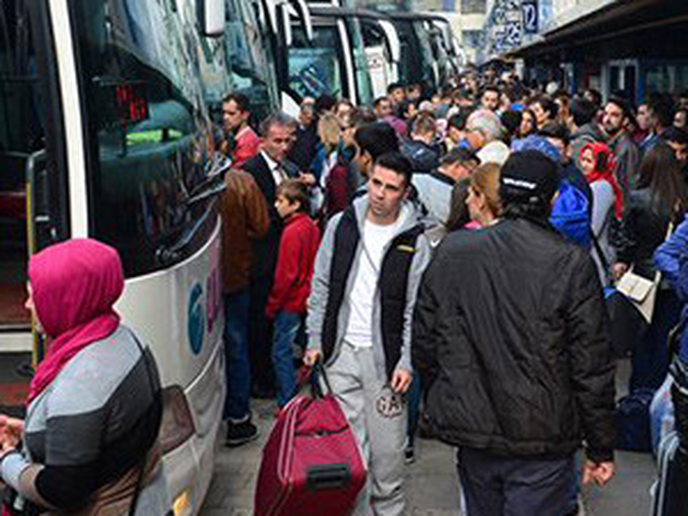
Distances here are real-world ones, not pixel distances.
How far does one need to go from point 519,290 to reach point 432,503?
10.1 feet

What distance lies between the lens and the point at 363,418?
6.51 metres

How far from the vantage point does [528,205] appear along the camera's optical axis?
15.0 ft

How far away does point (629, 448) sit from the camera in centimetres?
798

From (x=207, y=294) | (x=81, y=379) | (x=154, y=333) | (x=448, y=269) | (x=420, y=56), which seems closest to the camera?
(x=81, y=379)

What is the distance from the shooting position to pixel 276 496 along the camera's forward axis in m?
6.12

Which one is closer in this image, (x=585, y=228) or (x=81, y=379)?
(x=81, y=379)

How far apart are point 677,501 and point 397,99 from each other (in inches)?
499

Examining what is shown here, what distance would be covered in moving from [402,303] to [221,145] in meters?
2.25

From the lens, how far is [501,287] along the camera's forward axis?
451 centimetres

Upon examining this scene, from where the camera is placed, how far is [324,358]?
642 cm

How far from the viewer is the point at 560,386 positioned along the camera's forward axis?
4459 mm

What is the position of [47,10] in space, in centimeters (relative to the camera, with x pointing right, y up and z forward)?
(-102, 86, 517)

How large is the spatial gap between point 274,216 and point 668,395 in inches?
145

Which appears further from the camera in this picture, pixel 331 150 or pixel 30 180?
pixel 331 150

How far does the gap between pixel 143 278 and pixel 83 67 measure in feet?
2.58

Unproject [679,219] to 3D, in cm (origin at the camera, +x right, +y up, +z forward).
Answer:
(186, 22, 795)

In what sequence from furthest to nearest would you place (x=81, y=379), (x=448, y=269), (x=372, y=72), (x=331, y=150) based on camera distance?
(x=372, y=72), (x=331, y=150), (x=448, y=269), (x=81, y=379)

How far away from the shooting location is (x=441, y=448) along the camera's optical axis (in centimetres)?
848

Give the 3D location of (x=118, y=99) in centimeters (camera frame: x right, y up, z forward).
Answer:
(-83, 58, 549)

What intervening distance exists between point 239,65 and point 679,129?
21.4 feet

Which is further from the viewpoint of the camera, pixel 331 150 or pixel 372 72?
pixel 372 72

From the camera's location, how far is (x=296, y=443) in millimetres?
6124
